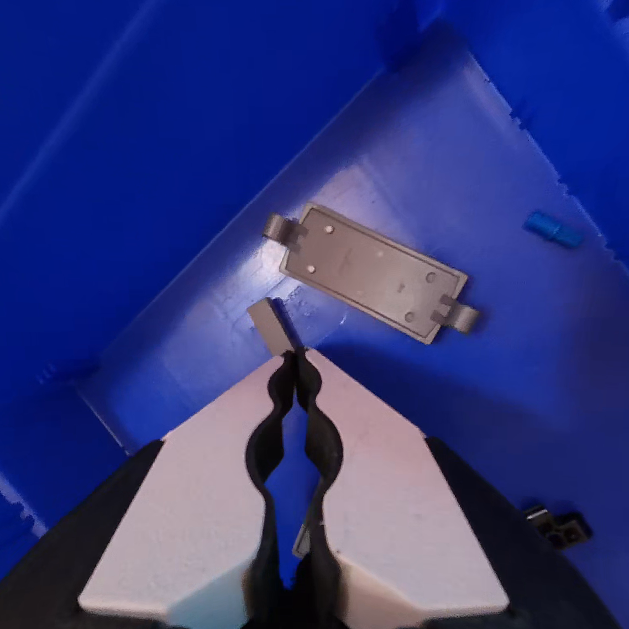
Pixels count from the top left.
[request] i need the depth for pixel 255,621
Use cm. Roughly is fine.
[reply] Close to 15 centimetres.
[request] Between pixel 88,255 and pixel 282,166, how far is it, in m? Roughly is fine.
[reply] Somewhere around 0.07 metres.
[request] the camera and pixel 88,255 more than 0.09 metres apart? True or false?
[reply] true
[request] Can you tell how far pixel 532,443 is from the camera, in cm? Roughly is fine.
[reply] About 15 centimetres.
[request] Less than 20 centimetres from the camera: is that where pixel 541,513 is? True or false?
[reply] true
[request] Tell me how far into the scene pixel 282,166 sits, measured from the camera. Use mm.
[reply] The camera is 158 millimetres from pixel 282,166.
